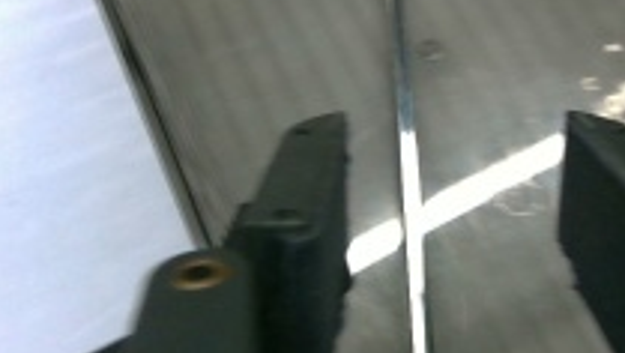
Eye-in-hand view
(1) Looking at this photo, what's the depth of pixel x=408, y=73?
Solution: 20.3 centimetres.
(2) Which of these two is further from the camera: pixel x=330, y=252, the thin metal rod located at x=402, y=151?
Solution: Farther: the thin metal rod located at x=402, y=151
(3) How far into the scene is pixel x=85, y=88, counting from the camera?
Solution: It's 22.0 centimetres away.
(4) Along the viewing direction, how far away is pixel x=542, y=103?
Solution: Approximately 19.4 centimetres.
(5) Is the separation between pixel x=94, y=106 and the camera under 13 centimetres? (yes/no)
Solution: No.
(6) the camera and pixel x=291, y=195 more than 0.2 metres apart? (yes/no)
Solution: No.
